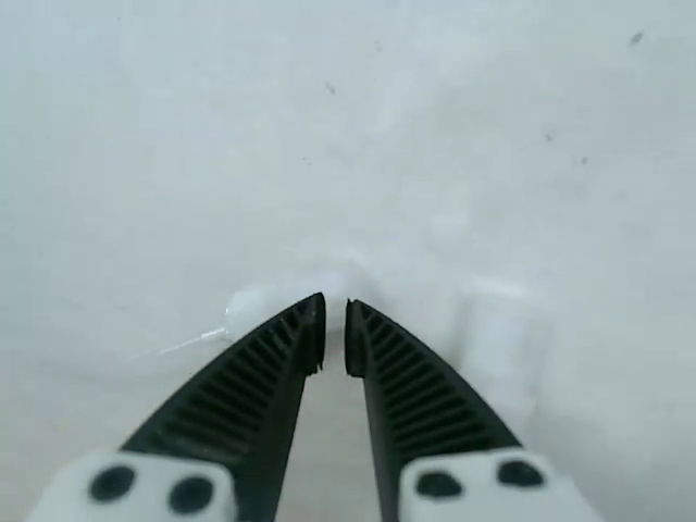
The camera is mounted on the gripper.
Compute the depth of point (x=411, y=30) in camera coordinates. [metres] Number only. 0.129
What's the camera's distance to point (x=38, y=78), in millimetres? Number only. 173
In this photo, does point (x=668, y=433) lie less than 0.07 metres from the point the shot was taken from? No
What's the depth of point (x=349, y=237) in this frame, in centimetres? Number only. 14.9
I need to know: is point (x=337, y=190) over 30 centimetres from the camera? No
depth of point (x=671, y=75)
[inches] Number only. 4.4
